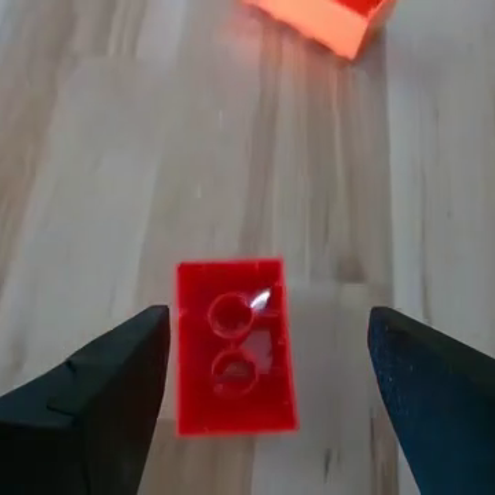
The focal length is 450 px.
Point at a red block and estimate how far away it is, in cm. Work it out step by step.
Position in the image: (235, 398)
Endpoints: (233, 261), (238, 433)
Apparent size = sqrt((238 - 233)**2 + (433 - 261)**2) = 172 px
Physical size ~ 4.7 cm
Depth = focal length * physical size / apparent size = 450 * 4.7 / 172 = 12.3 cm
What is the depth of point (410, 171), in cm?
17.1
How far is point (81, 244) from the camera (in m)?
0.158
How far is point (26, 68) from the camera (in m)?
0.183
